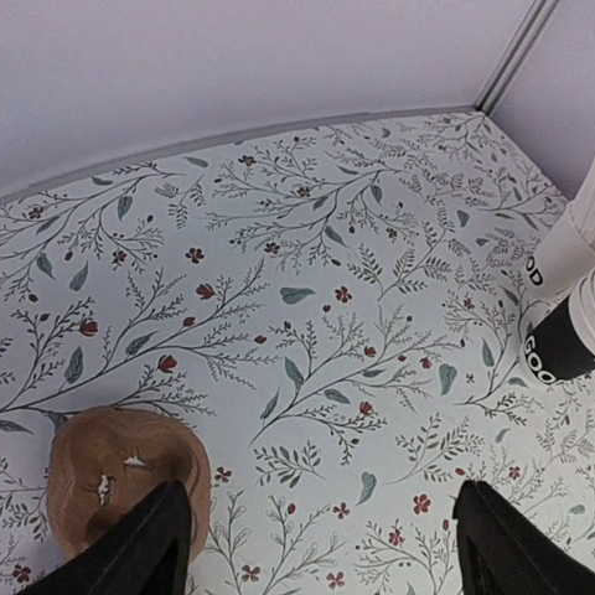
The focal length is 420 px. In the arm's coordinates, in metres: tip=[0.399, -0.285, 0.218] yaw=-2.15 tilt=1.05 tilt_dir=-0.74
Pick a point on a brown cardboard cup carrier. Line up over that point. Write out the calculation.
Brown cardboard cup carrier: pixel (129, 476)
Spot straight below the gripper: (239, 525)
Gap right in the picture ≈ -0.081 m
Gap up in the picture ≈ 0.025 m
Picture right, in the arm's axes = (cos(yaw), sin(yaw)) = (cos(-2.15), sin(-2.15)) = (-0.547, -0.837)
Picture up, in the arm's axes = (-sin(yaw), cos(yaw)) = (0.837, -0.547)
Move = gap right · picture right + gap up · picture up = -0.081 · (-0.547, -0.837) + 0.025 · (0.837, -0.547) = (0.065, 0.054) m
New position = tip + move = (0.399, -0.285) + (0.065, 0.054) = (0.464, -0.231) m
Distance to move = √(0.065² + 0.054²) = 0.085 m
Lined up already (within 0.02 m)? 0.085 ≥ 0.02, so no
